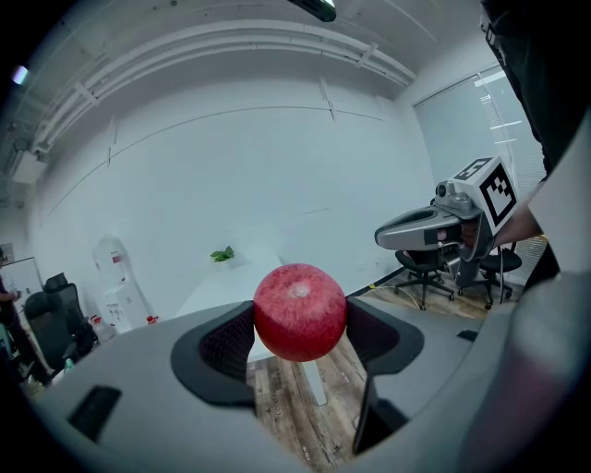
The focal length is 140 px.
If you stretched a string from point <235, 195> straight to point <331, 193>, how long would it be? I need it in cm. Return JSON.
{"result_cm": 86.3}
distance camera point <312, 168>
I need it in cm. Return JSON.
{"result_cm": 121.9}
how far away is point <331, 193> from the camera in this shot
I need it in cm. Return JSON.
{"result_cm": 128.7}
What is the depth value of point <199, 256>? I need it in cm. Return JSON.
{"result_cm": 100.1}
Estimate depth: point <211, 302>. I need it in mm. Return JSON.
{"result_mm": 568}
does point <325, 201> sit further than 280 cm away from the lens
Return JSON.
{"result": false}
